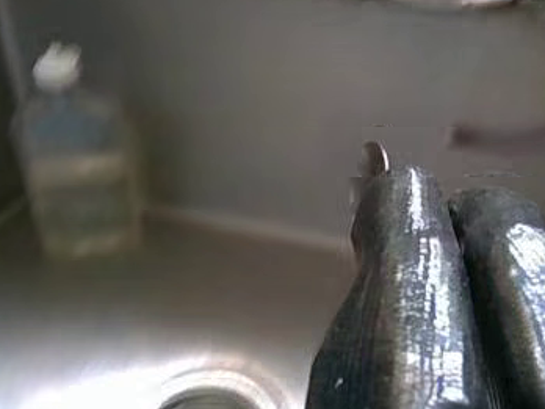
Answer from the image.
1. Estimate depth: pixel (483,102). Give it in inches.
16.8 in
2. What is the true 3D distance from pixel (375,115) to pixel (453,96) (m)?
0.061 m
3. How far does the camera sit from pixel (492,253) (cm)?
6.9 cm
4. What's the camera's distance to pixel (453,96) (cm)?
43.3 cm
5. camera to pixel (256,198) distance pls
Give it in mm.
541 mm
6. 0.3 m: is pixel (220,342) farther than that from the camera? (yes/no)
yes
